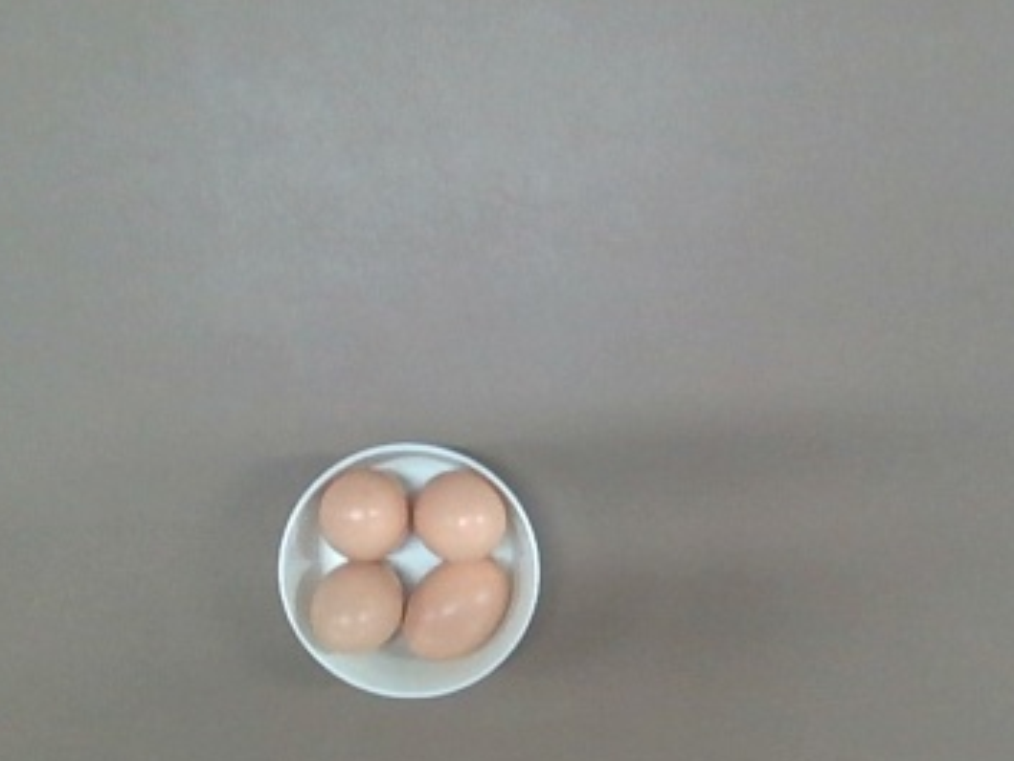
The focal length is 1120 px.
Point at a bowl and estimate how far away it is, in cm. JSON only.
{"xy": [386, 670], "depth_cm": 51.9}
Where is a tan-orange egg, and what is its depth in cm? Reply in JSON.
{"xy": [463, 518], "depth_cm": 49.8}
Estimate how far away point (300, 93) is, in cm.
52.3
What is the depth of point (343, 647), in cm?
50.4
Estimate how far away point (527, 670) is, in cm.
56.0
